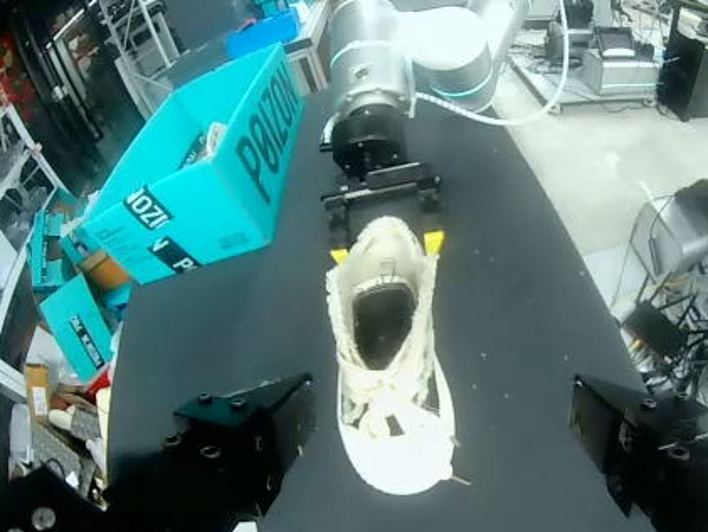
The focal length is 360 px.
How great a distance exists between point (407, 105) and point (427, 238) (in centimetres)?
17.5

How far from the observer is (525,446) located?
0.25 metres

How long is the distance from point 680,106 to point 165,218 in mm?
2297

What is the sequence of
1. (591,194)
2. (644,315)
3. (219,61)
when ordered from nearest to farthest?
(644,315), (591,194), (219,61)

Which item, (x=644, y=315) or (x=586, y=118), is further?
(x=586, y=118)

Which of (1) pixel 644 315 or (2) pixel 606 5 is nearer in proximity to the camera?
(1) pixel 644 315

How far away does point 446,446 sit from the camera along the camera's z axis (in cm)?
24.0

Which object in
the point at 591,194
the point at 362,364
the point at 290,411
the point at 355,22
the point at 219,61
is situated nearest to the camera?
the point at 290,411

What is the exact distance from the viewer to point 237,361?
0.40 meters

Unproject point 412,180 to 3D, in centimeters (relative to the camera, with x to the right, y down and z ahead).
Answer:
(6.1, -9.0, 36.7)

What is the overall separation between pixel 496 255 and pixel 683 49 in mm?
1970

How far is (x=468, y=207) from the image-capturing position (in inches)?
16.27

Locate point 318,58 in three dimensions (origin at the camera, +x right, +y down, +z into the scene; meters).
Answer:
(-0.190, -0.849, 1.299)

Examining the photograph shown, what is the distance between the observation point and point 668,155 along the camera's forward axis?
3.738 ft

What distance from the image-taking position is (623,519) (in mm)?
176

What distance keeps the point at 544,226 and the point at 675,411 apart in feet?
1.16

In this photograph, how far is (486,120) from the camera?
46.9 cm

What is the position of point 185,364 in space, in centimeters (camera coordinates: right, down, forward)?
(-22.7, 12.6, 41.8)

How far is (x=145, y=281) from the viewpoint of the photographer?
1.737 ft

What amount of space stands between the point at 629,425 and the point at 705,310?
109.1cm

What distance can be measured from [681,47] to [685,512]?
2.21 metres

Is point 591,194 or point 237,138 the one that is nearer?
point 237,138

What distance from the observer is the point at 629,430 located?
5.5 cm
